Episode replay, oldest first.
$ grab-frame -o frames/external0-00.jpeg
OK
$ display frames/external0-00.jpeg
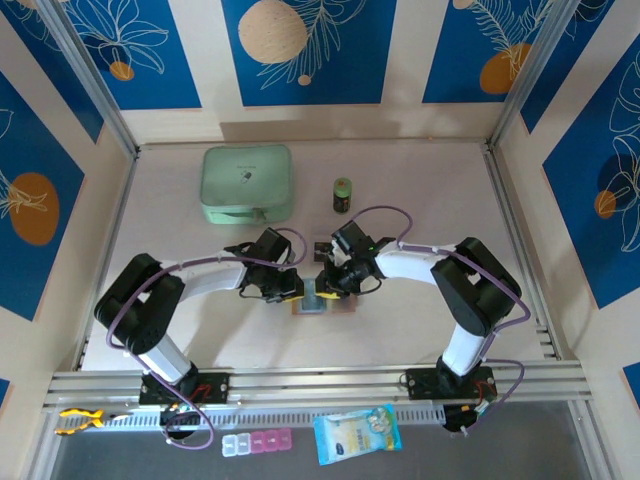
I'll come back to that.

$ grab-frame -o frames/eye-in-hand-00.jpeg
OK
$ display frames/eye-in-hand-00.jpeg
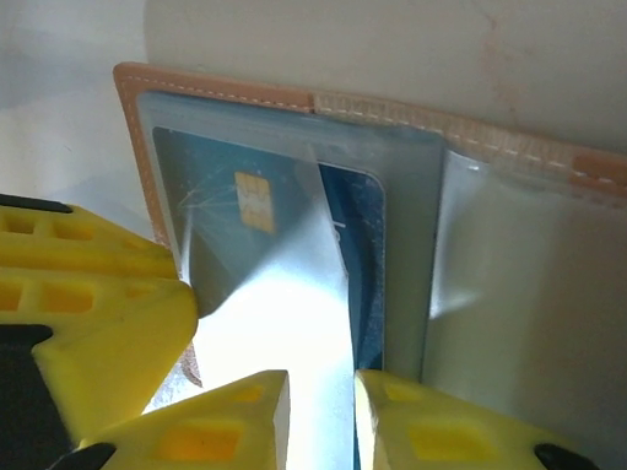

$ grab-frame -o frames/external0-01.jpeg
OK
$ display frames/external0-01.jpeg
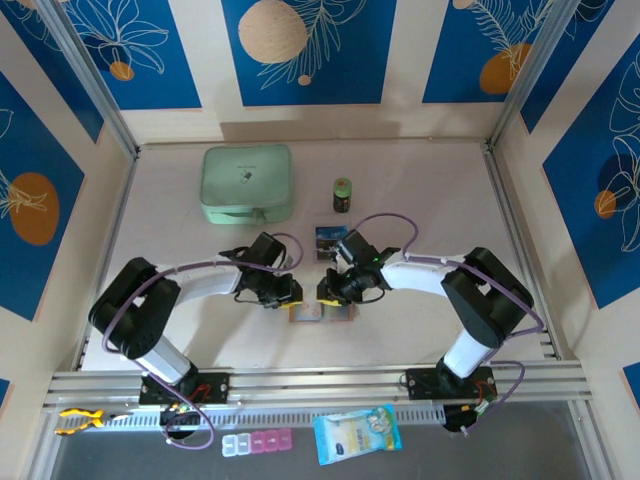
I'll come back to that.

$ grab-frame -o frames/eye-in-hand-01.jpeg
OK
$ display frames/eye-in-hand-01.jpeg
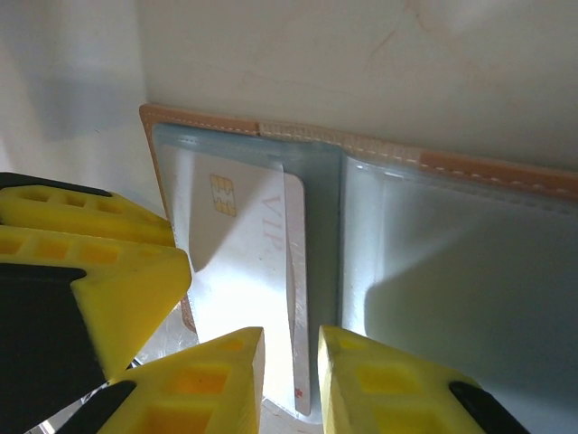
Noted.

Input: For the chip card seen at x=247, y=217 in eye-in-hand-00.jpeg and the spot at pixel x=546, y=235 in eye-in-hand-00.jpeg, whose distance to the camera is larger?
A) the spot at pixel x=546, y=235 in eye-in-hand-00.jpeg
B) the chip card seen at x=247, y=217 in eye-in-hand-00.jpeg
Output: B
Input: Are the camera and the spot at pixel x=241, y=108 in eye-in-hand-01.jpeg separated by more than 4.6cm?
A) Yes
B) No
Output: A
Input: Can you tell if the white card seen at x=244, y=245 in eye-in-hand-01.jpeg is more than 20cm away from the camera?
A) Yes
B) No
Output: B
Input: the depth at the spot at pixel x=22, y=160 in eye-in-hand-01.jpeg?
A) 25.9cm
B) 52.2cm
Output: A
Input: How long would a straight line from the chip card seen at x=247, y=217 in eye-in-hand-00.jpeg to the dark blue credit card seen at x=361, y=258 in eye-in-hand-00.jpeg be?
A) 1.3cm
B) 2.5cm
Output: B
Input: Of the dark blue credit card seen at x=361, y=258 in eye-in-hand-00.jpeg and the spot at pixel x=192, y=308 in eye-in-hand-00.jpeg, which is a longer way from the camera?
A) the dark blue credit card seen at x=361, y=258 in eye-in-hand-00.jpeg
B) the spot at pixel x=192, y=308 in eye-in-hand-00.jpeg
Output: B
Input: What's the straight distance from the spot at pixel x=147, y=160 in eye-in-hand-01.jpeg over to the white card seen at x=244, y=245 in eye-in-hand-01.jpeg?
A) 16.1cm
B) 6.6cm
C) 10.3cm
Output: B
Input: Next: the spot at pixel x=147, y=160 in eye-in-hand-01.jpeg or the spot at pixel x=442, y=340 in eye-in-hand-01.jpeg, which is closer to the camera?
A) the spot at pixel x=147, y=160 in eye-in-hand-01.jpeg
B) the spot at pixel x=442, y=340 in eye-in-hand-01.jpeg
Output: B
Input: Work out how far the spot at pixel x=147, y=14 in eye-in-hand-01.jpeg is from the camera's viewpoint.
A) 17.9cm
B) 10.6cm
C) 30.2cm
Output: B
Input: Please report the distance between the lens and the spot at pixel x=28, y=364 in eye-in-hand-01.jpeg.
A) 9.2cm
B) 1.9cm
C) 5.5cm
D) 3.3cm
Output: A
